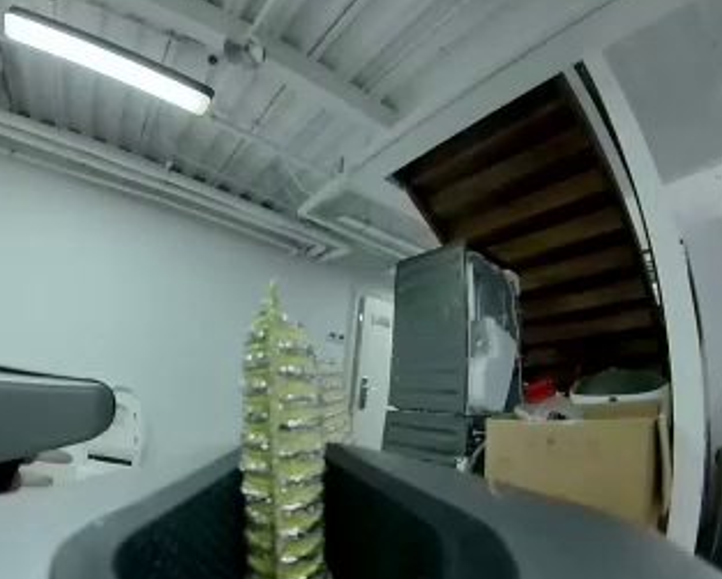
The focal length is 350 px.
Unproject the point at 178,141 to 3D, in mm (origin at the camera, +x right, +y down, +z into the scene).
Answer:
(-1388, -1155, 2319)

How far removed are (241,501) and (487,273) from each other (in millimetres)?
1874

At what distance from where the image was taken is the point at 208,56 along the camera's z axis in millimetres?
1618

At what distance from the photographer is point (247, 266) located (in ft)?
9.894

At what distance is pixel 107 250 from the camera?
220.0cm

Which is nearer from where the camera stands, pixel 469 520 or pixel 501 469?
pixel 469 520

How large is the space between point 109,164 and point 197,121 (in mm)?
725

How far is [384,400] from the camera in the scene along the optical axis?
3.756 metres

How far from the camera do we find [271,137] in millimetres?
2314

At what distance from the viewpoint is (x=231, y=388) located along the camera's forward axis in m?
2.703

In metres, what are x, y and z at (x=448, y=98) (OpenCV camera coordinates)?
(0.480, -0.979, 1.673)

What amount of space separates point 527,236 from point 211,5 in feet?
7.920

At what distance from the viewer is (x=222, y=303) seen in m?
2.787

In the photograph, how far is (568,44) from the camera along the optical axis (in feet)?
4.217

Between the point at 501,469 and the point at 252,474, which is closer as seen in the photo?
the point at 252,474

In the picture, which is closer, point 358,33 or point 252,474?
point 252,474

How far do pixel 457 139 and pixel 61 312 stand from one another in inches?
117.81

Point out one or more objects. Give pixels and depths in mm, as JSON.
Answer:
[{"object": "yellow scrubber", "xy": [287, 453], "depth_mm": 80}]
